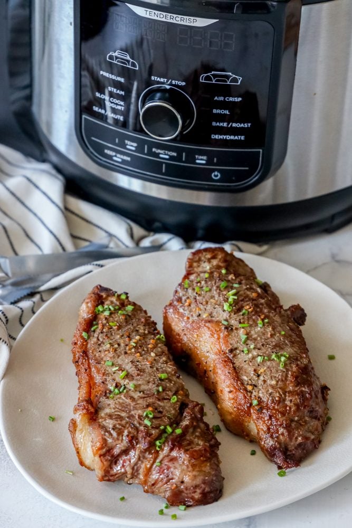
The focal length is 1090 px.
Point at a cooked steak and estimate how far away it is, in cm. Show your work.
Position in the image: (247, 355)
Opposite edges: (189, 257), (306, 455)
Apparent size = √((306 - 189)² + (455 - 257)²) = 230 px
Actual size ≈ 16.2 cm
Depth = focal length · actual size / apparent size = 1090 · 16.2 / 230 = 76.8 cm
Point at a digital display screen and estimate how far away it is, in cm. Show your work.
Position in the image: (182, 33)
Opposite edges: (114, 22), (234, 44)
Apparent size = √((234 - 114)² + (44 - 22)²) = 122 px
Actual size ≈ 8.8 cm
Depth = focal length · actual size / apparent size = 1090 · 8.8 / 122 = 78.6 cm
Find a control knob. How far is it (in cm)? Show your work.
Position in the image: (165, 112)
Opposite edges: (139, 100), (193, 124)
Apparent size = √((193 - 139)² + (124 - 100)²) = 59 px
Actual size ≈ 4.4 cm
Depth = focal length · actual size / apparent size = 1090 · 4.4 / 59 = 81.3 cm
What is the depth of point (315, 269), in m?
0.916
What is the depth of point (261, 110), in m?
0.817
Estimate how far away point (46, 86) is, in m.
0.884
